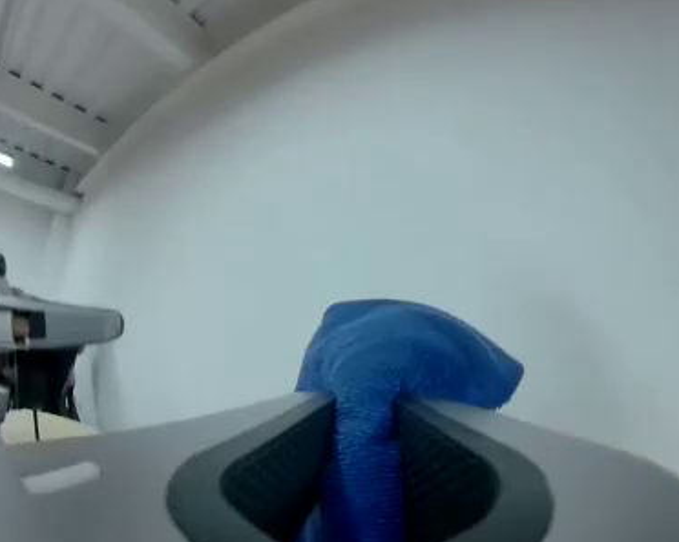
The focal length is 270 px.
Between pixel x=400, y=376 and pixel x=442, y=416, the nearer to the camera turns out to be pixel x=442, y=416.
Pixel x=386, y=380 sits 10.4 cm from the camera.
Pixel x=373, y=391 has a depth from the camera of 10.4 cm.
